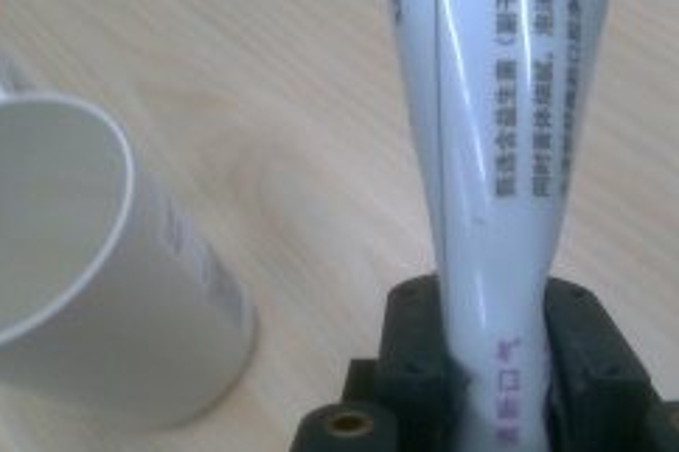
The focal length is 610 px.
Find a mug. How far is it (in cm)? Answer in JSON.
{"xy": [35, 273], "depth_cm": 20.4}
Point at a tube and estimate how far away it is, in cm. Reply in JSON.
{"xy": [498, 9], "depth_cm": 7.4}
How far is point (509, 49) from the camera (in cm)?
7.5
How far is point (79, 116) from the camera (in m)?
0.171
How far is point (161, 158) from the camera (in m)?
0.280
